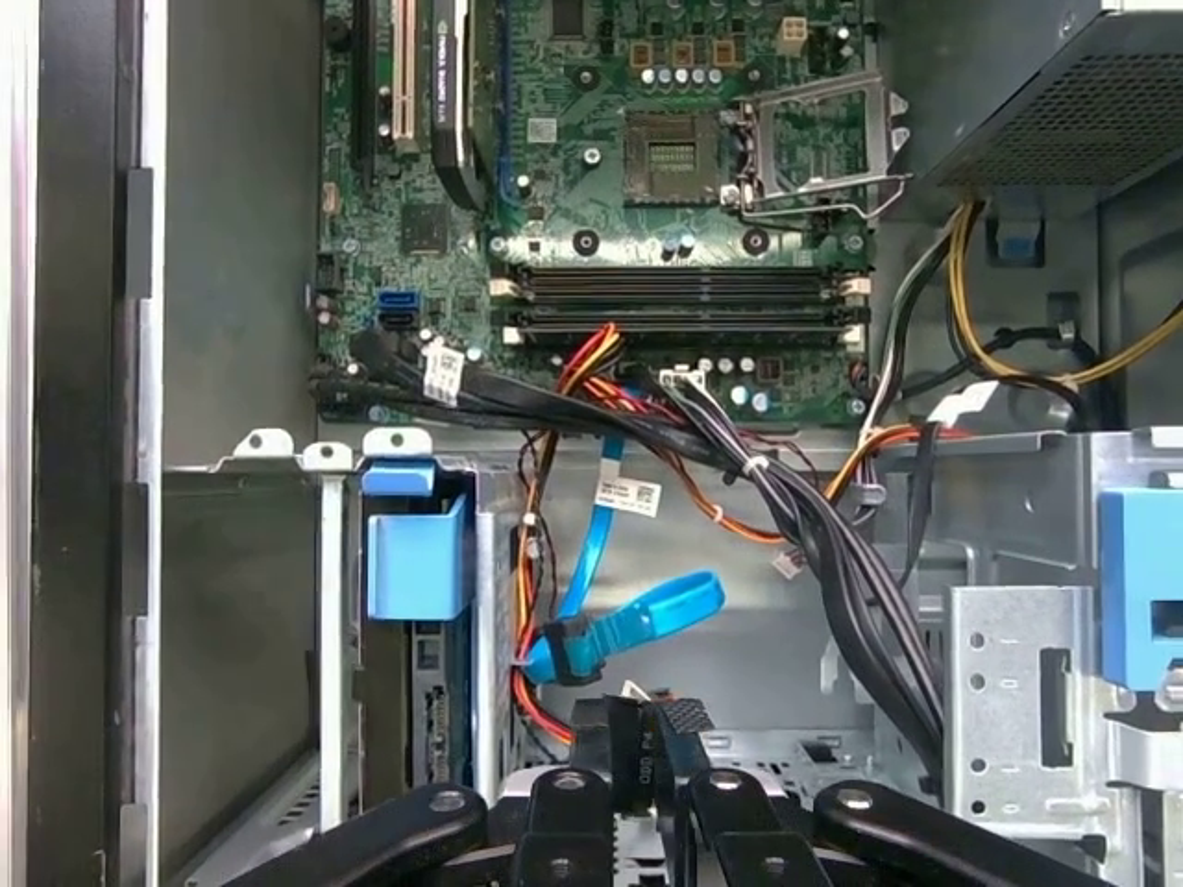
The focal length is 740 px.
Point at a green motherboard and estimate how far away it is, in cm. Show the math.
Position in the image: (605, 102)
Opposite edges: (322, 213), (858, 213)
Apparent span = 858 - 322 = 536 px
Actual span ~ 23.8 cm
Distance = focal length * actual span / apparent span = 740 * 23.8 / 536 = 32.9 cm
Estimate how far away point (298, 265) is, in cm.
30.8
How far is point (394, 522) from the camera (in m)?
0.18
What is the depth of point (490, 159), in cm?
30.0
